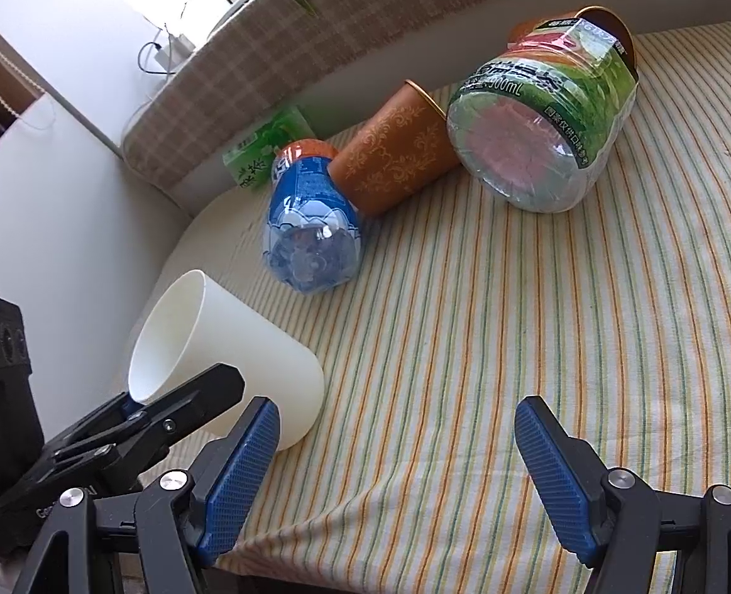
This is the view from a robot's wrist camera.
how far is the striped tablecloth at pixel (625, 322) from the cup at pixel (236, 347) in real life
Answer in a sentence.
The distance is about 173mm.
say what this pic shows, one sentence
A black gripper with blue textured pads faces a striped tablecloth with cups and plastic bottles on it.
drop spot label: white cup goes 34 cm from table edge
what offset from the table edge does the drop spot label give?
34 cm
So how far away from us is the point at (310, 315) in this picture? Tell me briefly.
265mm.
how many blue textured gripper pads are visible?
Two
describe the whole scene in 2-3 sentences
A table covered with a striped cloth holds a white cup on the left, with a brown patterned cup, plastic bottles and a green packet farther back. Black gripper fingers with blue pads reach in from the bottom edge. Behind the table is a ledge with a checked cover and a white wall on the left.
